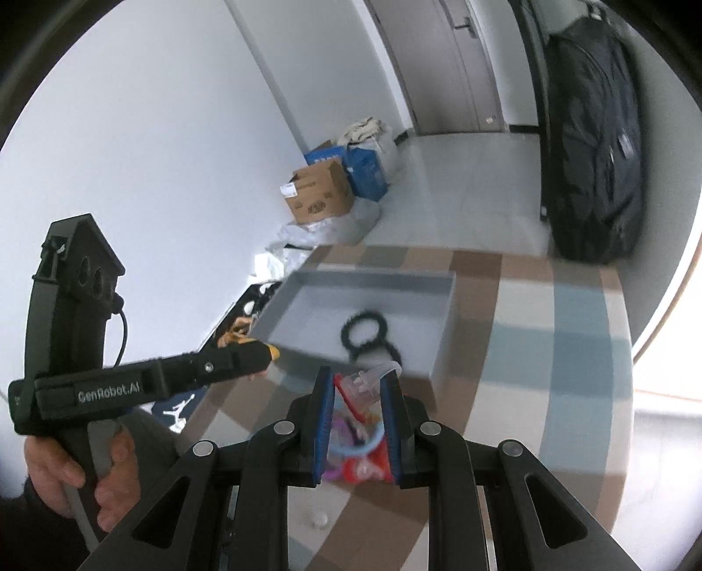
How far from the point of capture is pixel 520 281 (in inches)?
10.03

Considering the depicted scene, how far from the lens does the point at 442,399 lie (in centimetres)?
20.6

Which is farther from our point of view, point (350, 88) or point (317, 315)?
point (350, 88)

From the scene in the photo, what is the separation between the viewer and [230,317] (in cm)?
102.7

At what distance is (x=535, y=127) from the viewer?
4.869 ft

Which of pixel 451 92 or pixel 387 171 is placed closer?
pixel 387 171

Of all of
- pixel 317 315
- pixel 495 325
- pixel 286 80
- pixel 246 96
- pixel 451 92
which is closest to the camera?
pixel 495 325

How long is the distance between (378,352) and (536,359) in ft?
0.48

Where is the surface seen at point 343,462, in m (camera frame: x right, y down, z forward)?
(-0.012, 0.121, 0.184)

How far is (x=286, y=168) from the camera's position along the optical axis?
3.810 feet

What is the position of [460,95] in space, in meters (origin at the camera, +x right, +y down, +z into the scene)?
(0.845, -1.740, 1.621)

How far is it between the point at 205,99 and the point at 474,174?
140.1 centimetres

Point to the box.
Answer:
(440, 334)

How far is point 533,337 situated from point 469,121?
7.783 ft

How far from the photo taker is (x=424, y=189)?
1344mm

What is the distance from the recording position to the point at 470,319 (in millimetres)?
249

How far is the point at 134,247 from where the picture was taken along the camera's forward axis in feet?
2.26

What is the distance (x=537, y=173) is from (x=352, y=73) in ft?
4.58
